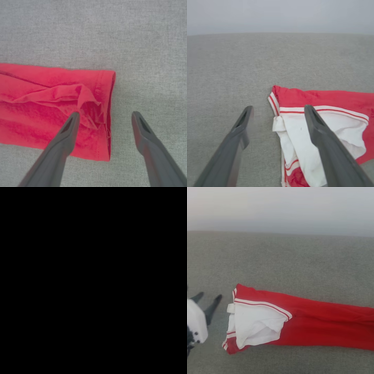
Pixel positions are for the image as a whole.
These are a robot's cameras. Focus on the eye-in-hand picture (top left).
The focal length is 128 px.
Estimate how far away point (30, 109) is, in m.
0.164
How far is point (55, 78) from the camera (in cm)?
15.8
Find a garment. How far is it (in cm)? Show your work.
Location: (1, 104)
Edges: (20, 145), (26, 65)
Apparent size = √((26 - 20)² + (145 - 65)²) = 80 px
Actual size ≈ 11.0 cm
Depth = focal length × actual size / apparent size = 128 × 11.0 / 80 = 17.6 cm
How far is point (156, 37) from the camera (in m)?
0.166
